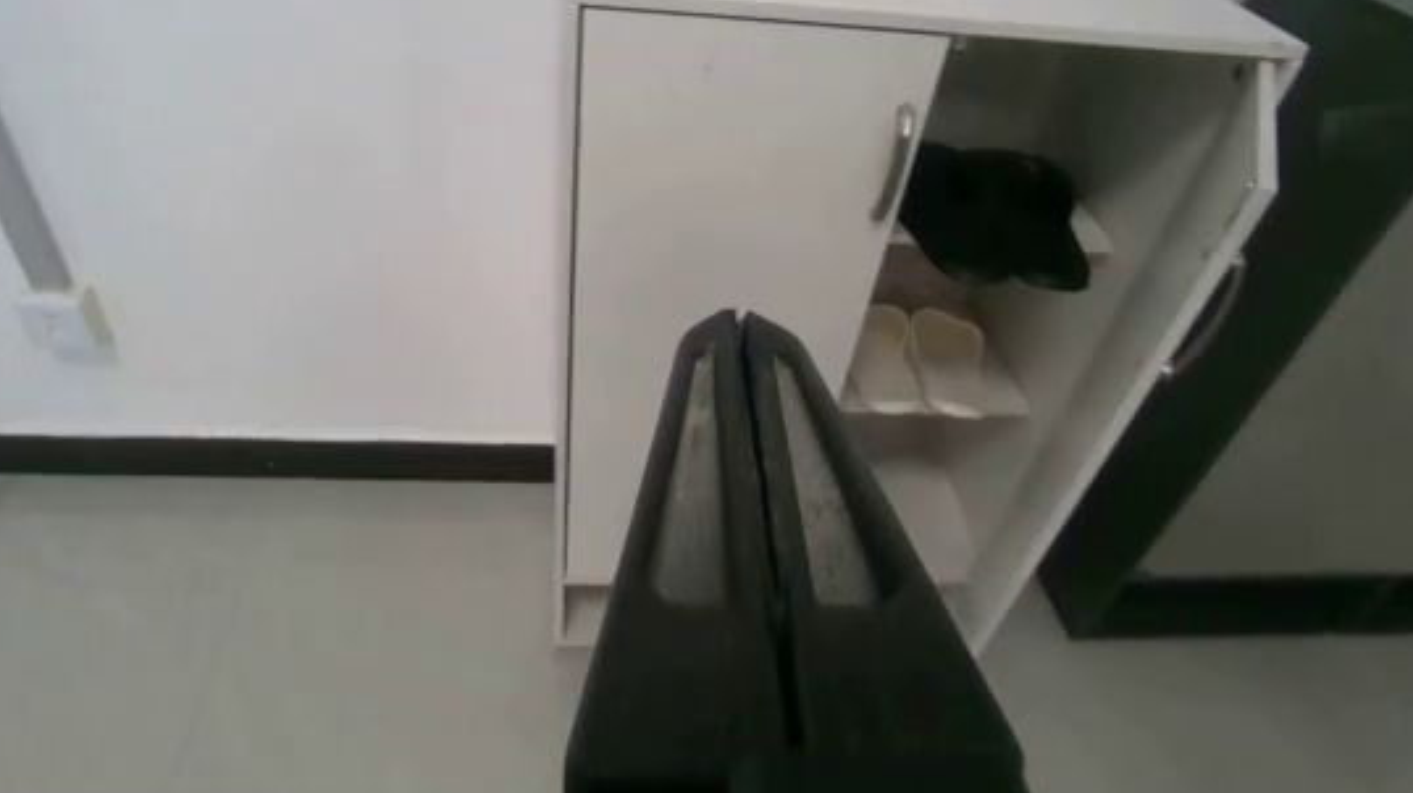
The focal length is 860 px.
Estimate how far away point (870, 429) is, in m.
1.135
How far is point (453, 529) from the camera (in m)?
1.122
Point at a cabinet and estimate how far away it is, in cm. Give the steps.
Pixel: (741, 187)
Edges: (564, 268), (1217, 279)
Span in pixels = sqrt((1217 - 564)^2 + (279 - 268)^2) = 653 px
Actual span: about 50.6 cm
Depth = focal length * actual span / span in pixels = 860 * 50.6 / 653 = 66.6 cm
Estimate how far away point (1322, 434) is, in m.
0.858
